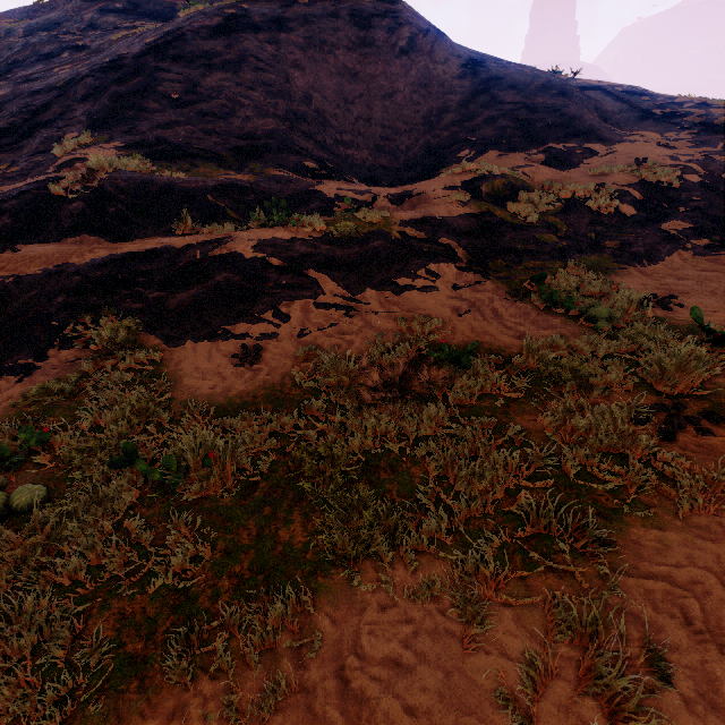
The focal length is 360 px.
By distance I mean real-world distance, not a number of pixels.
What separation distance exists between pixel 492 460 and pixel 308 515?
4.99 ft

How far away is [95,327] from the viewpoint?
536cm

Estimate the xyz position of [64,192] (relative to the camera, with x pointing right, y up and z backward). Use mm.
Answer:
(-6314, 3606, -7668)

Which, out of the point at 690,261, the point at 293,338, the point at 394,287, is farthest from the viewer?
the point at 690,261

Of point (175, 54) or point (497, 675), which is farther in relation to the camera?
point (175, 54)

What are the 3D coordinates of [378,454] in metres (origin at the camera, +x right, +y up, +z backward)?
(0.15, -0.84, -3.29)

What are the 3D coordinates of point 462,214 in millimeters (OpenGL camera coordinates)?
(2279, 3361, -8242)

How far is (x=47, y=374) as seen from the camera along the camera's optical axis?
483 centimetres

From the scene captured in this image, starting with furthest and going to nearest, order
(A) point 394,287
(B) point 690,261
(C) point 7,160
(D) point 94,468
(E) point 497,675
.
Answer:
1. (C) point 7,160
2. (B) point 690,261
3. (A) point 394,287
4. (D) point 94,468
5. (E) point 497,675

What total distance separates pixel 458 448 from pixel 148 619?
2.48m

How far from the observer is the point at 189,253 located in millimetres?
6211

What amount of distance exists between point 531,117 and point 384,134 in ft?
18.9

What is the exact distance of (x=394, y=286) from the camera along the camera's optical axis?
257 inches

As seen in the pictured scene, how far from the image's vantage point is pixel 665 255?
8109 millimetres

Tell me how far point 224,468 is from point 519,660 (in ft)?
8.11

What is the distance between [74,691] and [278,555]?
3.72ft

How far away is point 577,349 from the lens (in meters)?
4.70

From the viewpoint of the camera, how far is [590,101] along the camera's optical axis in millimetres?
14852

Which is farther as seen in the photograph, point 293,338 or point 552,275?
point 552,275

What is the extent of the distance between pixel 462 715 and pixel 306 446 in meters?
2.28

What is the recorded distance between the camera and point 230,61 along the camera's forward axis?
40.2ft

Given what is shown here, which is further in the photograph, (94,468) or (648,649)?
(94,468)

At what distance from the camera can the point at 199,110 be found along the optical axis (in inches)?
431
